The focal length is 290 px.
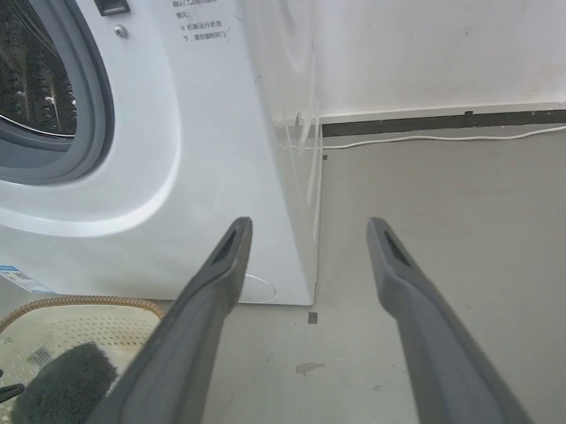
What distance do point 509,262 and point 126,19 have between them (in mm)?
645

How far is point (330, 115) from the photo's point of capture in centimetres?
79.3

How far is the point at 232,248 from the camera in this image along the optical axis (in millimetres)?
95

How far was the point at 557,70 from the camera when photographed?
60.9cm

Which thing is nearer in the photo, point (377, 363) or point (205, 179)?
point (205, 179)

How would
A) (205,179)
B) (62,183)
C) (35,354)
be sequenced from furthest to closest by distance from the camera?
(35,354), (62,183), (205,179)

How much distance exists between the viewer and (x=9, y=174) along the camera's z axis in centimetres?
36.2

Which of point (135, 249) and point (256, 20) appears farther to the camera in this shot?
point (135, 249)

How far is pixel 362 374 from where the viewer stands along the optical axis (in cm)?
43.7

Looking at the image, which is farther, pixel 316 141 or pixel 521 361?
pixel 316 141

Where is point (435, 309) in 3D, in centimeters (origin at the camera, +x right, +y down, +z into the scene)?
(3.9, 2.5, 7.1)

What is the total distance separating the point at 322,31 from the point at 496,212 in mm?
552

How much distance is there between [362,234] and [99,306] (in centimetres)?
47.7

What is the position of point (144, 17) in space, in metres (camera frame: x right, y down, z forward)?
(-0.097, -0.136, 0.203)

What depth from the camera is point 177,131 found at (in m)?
0.253

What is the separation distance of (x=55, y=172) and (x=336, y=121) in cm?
64.6

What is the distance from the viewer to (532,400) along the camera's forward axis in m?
0.364

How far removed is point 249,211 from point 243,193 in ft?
0.089

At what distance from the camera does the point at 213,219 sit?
0.338 metres

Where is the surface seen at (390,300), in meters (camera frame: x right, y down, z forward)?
(0.033, 0.027, 0.086)

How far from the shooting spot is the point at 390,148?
2.491 feet

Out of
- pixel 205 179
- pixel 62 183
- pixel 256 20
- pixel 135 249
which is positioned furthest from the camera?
pixel 135 249

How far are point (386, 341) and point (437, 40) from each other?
0.644m
